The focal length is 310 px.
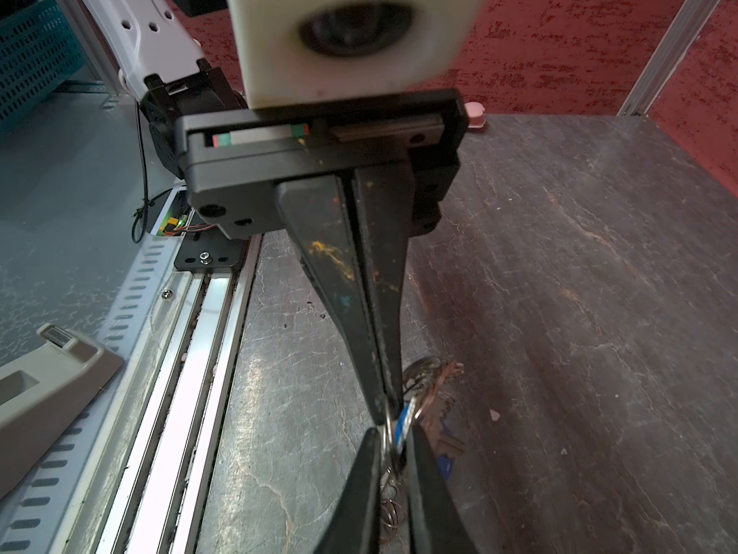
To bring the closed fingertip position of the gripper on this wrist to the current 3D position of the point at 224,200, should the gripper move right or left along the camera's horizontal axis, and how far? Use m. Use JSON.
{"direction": "left", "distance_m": 0.053}

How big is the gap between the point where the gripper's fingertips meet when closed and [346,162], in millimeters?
85

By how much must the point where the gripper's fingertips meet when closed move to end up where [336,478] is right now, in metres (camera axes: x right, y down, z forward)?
(-0.032, 0.097, 0.150)

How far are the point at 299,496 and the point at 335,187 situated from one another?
23.2 centimetres

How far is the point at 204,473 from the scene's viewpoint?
250mm

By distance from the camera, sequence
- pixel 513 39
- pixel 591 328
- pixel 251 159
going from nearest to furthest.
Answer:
pixel 251 159 < pixel 591 328 < pixel 513 39

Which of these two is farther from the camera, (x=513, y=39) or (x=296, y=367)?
(x=513, y=39)

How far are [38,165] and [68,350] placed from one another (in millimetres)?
362

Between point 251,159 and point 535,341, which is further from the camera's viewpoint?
point 535,341

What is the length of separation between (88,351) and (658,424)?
1.615ft

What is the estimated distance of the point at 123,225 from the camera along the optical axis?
0.398 metres

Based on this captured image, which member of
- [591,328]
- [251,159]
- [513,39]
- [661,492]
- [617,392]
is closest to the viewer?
[251,159]

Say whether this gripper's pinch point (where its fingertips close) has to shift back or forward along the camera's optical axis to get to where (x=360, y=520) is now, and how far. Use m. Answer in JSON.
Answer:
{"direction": "back", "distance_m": 0.035}

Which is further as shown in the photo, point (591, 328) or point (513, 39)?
point (513, 39)

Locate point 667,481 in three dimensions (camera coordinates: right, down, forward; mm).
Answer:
(243, 155, 238)

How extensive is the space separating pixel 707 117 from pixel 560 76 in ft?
0.842

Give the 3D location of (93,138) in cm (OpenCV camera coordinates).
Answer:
(-42.2, -19.9, 50.3)

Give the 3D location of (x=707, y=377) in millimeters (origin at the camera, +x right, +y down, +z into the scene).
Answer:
(335, 93, 285)

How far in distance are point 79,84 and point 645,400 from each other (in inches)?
37.74

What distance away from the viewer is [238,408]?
27.7cm

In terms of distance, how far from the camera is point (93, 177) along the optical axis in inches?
17.68

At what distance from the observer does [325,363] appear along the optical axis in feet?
0.980

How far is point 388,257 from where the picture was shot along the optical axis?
0.101 m

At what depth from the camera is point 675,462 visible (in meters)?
0.246

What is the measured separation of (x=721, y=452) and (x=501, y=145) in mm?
449

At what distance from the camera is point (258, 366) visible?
29.7 centimetres

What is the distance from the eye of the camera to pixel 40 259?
1.203ft
